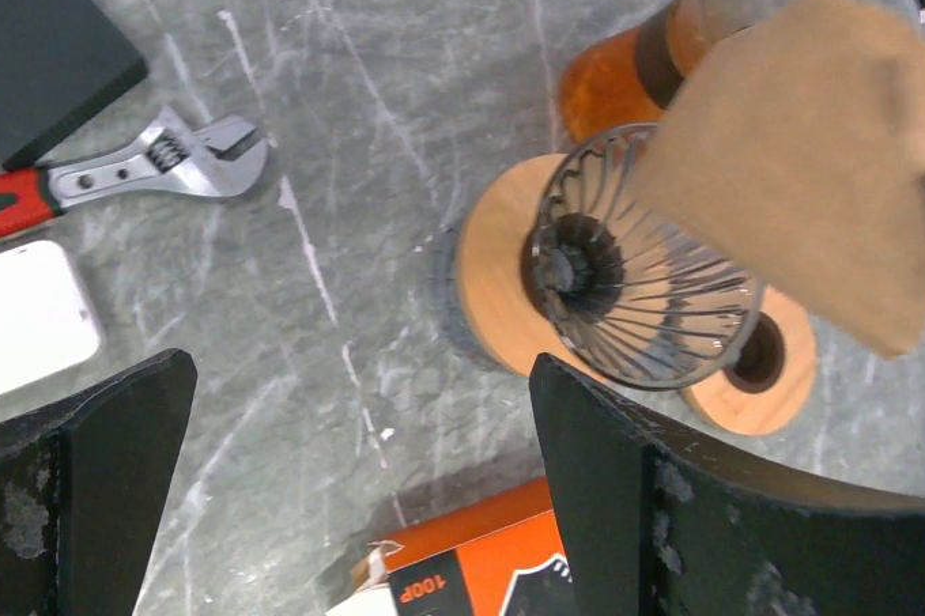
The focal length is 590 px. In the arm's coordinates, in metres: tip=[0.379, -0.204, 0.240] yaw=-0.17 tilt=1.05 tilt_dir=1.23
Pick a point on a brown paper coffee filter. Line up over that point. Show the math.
Brown paper coffee filter: at (811, 120)
Spot straight below the gripper: (273, 368)
Error right in the picture ≈ 0.134 m
Error up in the picture ≈ 0.074 m
Picture right, in the arm's axes = (cos(yaw), sin(yaw)) = (cos(-0.17), sin(-0.17)) = (0.986, -0.169)
Picture up, in the arm's axes = (-sin(yaw), cos(yaw)) = (0.169, 0.986)
Move = error right · picture right + error up · picture up = 0.134 · (0.986, -0.169) + 0.074 · (0.169, 0.986) = (0.145, 0.050) m
Target = tip + move = (0.379, -0.204) + (0.145, 0.050) = (0.524, -0.154) m
Length of the move = √(0.145² + 0.050²) = 0.153 m
Lined up already (within 0.02 m)? 0.153 ≥ 0.02, so no
